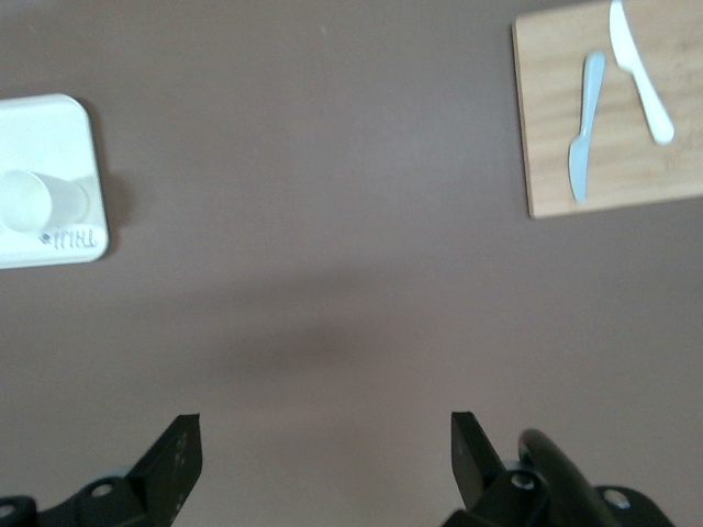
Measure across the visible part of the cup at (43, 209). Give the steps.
Actual span ~ 6.4 cm
Endpoints: (43, 175), (43, 228)
Apparent span = 228 - 175 = 53 px
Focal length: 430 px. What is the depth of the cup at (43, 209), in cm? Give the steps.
Depth = focal length * actual span / apparent span = 430 * 6.4 / 53 = 51.9 cm
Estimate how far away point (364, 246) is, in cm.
56.4
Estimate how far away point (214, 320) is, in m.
0.59
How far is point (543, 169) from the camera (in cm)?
52.7
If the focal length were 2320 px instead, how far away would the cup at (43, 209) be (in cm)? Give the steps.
Depth = focal length * actual span / apparent span = 2320 * 6.4 / 53 = 280.2 cm
